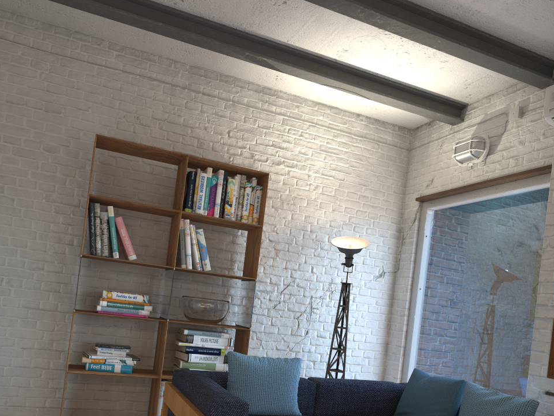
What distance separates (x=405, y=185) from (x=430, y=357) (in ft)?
5.64

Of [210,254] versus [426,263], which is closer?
[210,254]

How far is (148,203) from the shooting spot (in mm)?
4161

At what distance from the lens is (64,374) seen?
146 inches

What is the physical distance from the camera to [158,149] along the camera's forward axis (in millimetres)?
3847

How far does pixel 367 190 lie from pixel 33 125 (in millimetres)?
2913

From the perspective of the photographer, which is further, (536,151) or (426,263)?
(426,263)

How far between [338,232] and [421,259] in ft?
2.66

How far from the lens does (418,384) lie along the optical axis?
3.47 metres

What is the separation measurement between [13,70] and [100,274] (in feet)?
5.24

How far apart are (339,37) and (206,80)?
1246 mm

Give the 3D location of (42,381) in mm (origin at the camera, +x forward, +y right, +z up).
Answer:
(3655, -1784, -1300)

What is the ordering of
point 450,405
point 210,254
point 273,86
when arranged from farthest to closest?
1. point 273,86
2. point 210,254
3. point 450,405

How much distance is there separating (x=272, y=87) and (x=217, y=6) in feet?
3.89

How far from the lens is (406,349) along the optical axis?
460 centimetres

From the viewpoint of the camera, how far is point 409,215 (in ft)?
16.3

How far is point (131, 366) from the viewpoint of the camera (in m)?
3.57

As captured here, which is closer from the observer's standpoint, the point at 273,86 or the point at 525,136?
the point at 525,136

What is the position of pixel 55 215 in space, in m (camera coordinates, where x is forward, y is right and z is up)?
(3.88, -1.68, -0.06)

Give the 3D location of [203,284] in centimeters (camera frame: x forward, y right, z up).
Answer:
(423, -63, -64)

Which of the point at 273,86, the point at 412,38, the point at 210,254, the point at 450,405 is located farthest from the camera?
the point at 273,86

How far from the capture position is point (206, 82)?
14.7 ft

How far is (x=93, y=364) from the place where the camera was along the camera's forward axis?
3514 mm
